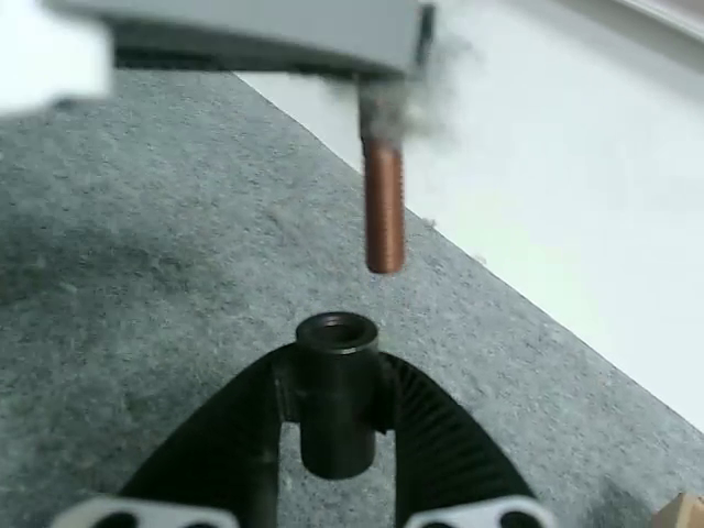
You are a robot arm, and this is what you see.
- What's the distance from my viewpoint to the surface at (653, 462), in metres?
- Approximately 0.339 m.
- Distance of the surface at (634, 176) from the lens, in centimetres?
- Maybe 38.8 cm.
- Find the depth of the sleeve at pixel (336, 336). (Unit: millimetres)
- Somewhere near 121 mm.
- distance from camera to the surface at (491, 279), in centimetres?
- Roughly 45.4 cm.
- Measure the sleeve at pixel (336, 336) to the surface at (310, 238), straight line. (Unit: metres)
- 0.266 m or so.
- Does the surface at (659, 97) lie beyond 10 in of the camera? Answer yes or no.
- Yes.
